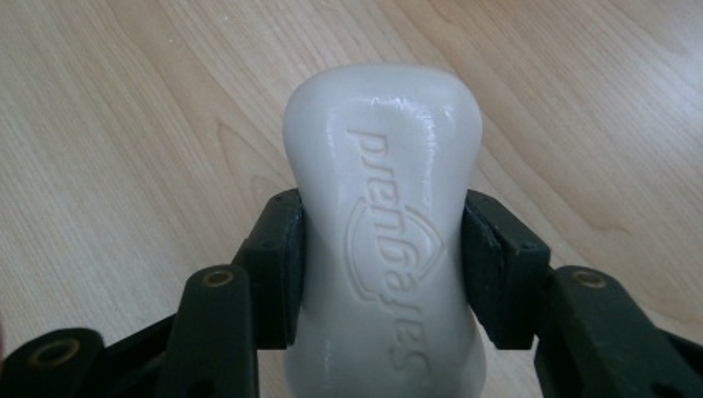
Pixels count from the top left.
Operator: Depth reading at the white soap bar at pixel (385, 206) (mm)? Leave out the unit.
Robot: 70
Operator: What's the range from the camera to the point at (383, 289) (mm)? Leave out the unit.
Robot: 69
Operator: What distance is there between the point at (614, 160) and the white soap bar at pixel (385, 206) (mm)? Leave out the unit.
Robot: 165
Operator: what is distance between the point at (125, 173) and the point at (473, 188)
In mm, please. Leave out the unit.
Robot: 163
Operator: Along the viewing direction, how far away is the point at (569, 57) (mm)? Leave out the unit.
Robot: 188
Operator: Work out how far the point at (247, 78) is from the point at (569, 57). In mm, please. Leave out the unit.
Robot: 167
